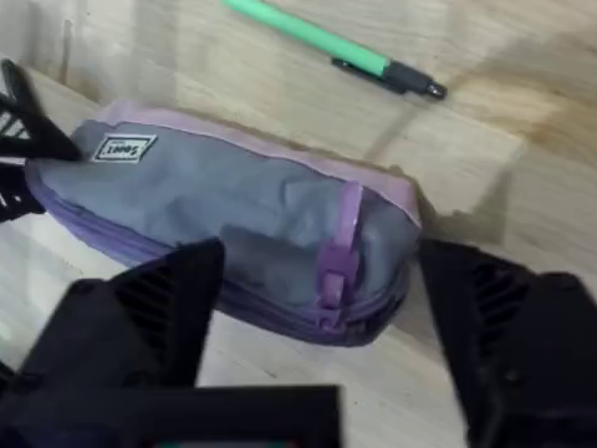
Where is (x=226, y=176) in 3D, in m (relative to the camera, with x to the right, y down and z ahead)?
(-0.035, -0.024, 0.228)

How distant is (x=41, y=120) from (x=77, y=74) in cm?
10.4

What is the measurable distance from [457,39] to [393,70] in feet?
0.112

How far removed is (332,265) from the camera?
19.9cm

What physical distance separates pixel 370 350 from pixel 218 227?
133mm

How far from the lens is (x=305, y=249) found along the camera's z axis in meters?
0.206

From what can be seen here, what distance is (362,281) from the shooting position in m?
0.202

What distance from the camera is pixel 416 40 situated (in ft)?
0.762

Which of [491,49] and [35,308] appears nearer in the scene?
[491,49]

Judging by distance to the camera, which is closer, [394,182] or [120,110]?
[394,182]

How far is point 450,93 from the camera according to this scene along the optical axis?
9.11 inches

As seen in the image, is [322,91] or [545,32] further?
[322,91]

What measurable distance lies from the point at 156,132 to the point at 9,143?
72 millimetres

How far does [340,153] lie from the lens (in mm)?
264

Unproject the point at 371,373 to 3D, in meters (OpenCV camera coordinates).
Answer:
(0.046, 0.095, 0.290)

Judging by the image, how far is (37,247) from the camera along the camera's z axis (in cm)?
39.5

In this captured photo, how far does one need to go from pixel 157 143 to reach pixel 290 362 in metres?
0.168

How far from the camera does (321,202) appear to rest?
0.214 meters

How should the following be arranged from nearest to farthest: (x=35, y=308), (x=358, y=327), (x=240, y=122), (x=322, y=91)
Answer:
(x=358, y=327)
(x=322, y=91)
(x=240, y=122)
(x=35, y=308)

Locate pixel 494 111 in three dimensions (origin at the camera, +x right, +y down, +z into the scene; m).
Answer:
(0.099, -0.057, 0.225)

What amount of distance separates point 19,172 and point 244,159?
12.3 centimetres

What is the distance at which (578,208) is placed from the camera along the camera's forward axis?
0.219 metres

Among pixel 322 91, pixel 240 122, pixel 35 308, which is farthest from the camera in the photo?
pixel 35 308
